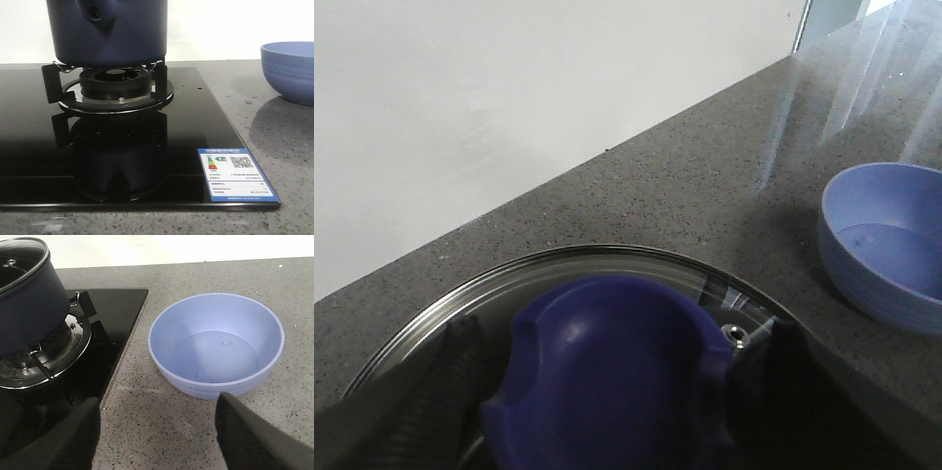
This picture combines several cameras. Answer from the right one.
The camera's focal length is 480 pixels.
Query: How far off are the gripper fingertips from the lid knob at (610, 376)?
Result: 0.3 inches
